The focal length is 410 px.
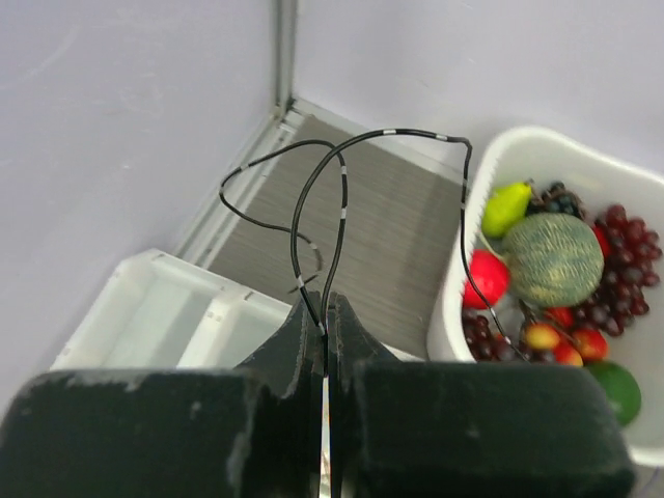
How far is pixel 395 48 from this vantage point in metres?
0.519

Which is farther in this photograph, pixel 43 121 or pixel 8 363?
pixel 8 363

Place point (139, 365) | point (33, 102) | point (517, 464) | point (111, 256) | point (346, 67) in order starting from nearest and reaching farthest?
1. point (517, 464)
2. point (33, 102)
3. point (111, 256)
4. point (139, 365)
5. point (346, 67)

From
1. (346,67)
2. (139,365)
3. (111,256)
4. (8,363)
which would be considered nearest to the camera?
(8,363)

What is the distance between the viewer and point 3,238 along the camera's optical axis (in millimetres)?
296

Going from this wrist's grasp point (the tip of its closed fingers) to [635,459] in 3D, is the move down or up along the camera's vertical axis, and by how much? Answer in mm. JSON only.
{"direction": "down", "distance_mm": 167}

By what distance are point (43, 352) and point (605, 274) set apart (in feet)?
2.114

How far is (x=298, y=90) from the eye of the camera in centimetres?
65.4

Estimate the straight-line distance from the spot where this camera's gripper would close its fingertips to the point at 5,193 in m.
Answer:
0.267

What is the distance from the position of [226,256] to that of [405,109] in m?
0.330

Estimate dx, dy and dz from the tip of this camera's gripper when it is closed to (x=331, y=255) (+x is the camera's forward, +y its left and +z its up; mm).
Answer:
(409, -1, 12)

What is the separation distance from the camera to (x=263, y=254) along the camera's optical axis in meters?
0.547

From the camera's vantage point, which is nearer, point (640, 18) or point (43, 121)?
point (43, 121)

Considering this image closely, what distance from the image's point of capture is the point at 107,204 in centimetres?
38.9

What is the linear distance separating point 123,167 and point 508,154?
43.3 centimetres

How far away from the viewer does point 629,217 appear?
532 mm

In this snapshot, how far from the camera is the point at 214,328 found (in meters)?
0.423

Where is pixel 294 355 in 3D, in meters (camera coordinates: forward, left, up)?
(0.087, 0.008, -0.022)

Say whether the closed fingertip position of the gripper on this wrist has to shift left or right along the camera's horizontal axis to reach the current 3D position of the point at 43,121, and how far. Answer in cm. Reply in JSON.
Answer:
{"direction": "left", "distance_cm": 19.9}

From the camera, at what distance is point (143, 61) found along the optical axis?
0.343 meters

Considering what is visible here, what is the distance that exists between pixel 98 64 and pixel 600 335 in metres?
0.584

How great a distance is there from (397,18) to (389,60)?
59 mm

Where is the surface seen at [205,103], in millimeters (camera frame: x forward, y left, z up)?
(466, 146, 170)

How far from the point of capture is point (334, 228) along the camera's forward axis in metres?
0.575

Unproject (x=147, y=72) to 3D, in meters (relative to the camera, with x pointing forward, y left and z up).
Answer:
(0.354, 0.163, 0.157)

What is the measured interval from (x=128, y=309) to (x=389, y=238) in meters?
0.348

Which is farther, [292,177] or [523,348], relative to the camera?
[292,177]
